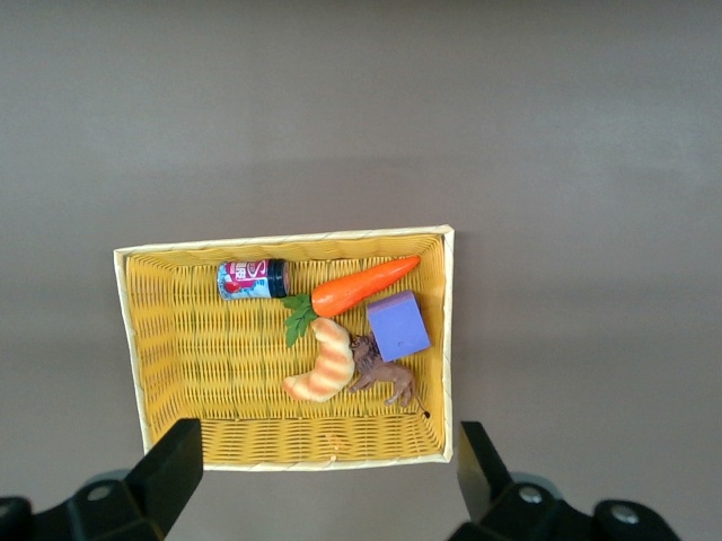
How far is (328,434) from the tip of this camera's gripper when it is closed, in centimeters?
43.9

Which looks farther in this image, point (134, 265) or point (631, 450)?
point (631, 450)

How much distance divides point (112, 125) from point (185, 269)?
19.9cm

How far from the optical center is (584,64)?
20.27 inches

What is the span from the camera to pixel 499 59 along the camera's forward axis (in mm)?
516

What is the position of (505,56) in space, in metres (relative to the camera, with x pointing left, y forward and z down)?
(-0.169, 0.515, -0.256)

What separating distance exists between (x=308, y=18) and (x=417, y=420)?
20.31 inches

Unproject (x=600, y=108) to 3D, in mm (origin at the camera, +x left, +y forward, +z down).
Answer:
(-286, 523, -198)

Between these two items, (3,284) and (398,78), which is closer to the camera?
(398,78)

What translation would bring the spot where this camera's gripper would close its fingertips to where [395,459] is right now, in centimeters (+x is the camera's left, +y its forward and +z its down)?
(-4.9, 36.4, 16.7)

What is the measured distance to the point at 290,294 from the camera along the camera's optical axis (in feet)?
1.829

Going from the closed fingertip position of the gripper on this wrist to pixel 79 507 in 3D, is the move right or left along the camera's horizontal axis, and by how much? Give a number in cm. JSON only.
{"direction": "left", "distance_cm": 5.5}

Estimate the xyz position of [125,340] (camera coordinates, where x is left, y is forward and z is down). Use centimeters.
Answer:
(31.9, 58.2, 9.2)

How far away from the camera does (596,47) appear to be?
0.511 m

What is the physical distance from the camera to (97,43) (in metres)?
0.521

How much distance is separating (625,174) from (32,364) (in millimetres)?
818

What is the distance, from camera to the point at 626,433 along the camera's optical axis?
590mm

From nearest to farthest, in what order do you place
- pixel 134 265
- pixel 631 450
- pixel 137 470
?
1. pixel 137 470
2. pixel 134 265
3. pixel 631 450

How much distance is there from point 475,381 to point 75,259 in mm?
552

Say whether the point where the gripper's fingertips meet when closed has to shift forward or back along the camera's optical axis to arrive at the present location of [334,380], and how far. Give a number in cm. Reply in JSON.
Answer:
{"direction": "forward", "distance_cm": 38.4}

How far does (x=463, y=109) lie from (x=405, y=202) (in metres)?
0.130

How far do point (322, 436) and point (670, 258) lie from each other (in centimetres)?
50.4

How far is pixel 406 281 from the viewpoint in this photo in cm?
55.6

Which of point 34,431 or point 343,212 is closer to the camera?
point 343,212

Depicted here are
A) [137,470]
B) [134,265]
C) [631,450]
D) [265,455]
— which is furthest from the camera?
[631,450]

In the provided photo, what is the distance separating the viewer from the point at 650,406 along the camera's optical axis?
0.583 metres

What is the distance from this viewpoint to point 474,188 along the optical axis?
1.776ft
